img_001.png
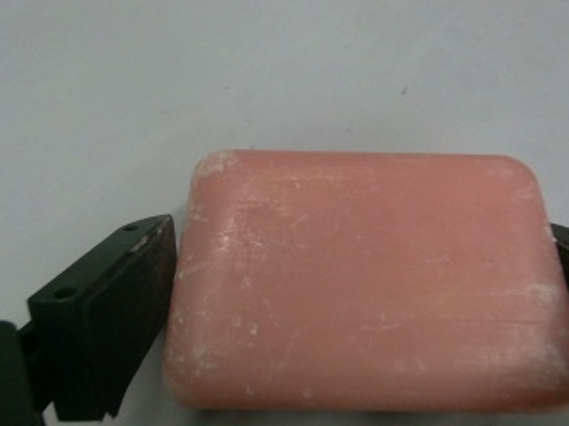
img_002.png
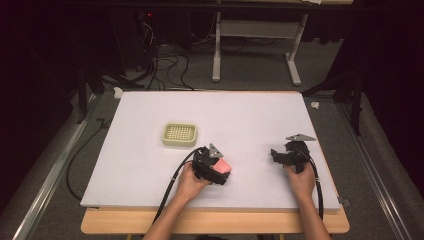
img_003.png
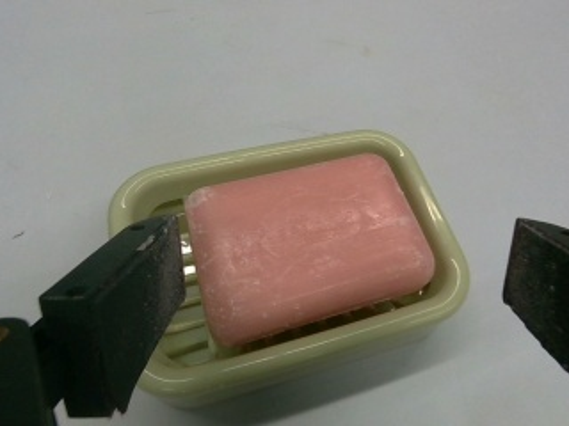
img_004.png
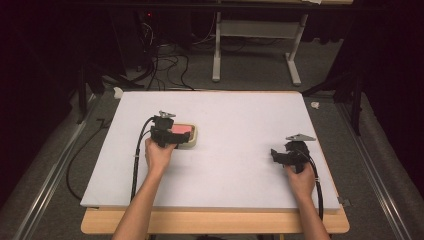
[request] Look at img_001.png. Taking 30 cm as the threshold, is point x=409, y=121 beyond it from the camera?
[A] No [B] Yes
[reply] [A]
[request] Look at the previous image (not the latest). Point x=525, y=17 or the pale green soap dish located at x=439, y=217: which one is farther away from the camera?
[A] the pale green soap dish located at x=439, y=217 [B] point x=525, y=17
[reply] [B]
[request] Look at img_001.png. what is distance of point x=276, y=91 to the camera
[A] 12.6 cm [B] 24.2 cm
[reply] [A]
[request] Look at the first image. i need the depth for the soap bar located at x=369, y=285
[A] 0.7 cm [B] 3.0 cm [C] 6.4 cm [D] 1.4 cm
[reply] [C]
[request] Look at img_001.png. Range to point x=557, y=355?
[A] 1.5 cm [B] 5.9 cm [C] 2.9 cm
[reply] [B]
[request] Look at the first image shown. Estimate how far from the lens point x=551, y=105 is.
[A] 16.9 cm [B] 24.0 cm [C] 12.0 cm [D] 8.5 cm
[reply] [C]
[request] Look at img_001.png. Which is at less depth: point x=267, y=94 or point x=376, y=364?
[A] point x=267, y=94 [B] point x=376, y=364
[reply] [B]
